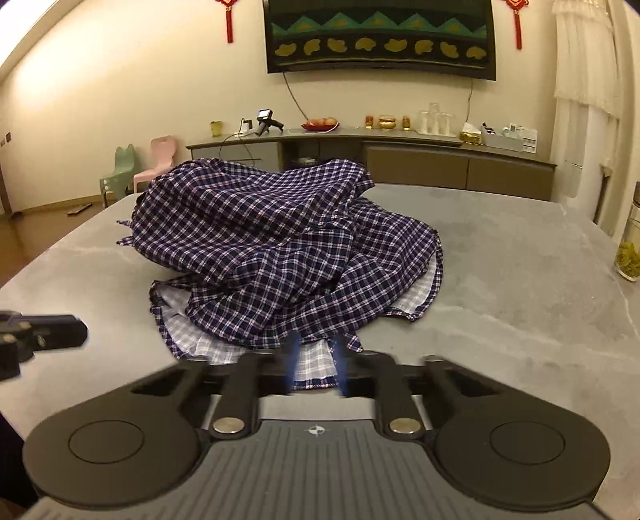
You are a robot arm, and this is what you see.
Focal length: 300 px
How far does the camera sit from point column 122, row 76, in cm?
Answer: Approximately 167.5 centimetres.
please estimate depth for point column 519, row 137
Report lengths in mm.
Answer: 1522 millimetres.
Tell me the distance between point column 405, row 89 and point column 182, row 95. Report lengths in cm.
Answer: ~162.6 centimetres
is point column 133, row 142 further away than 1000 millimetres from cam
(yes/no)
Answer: yes
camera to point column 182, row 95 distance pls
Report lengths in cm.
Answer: The depth is 178.4 centimetres.
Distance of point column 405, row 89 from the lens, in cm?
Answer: Depth: 160.8 centimetres.
